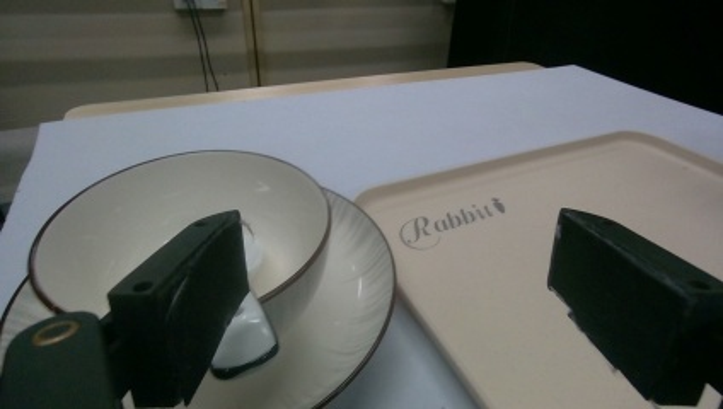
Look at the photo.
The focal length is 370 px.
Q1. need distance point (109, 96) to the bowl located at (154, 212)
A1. 132.2cm

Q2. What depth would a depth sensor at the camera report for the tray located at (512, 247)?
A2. 26.1cm

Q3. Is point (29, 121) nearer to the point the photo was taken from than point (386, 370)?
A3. No

